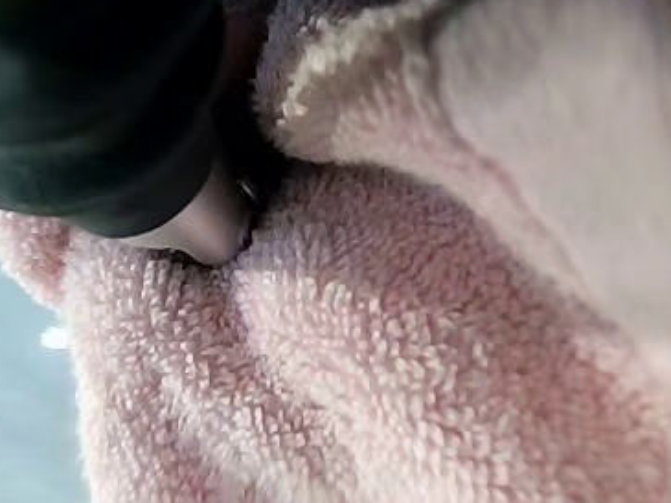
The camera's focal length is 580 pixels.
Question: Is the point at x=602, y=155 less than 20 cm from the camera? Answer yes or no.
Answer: yes

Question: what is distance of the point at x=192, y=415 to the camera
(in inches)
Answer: Around 3.5 in.

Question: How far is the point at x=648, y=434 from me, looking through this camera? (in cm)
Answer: About 11.2 cm.

